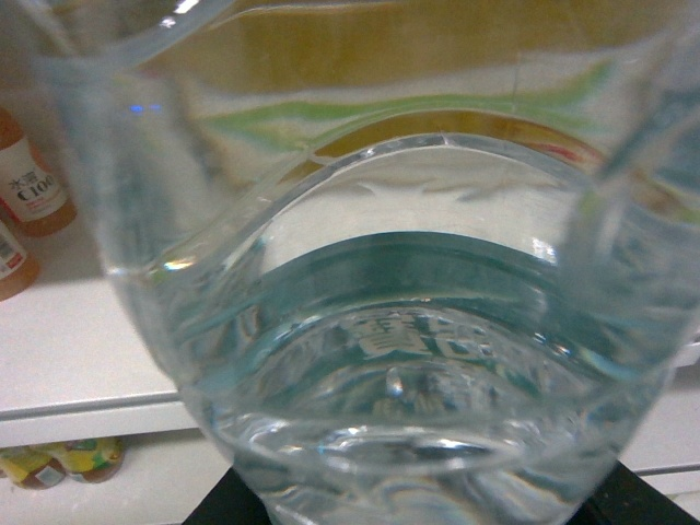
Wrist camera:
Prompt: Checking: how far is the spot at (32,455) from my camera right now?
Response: 51.1cm from the camera.

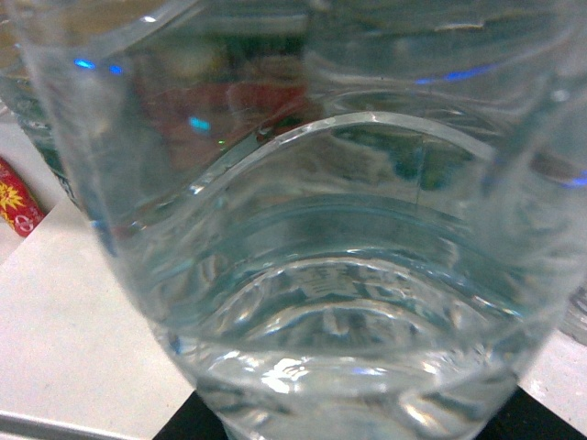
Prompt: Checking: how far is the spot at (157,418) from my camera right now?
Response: 19.0cm from the camera.

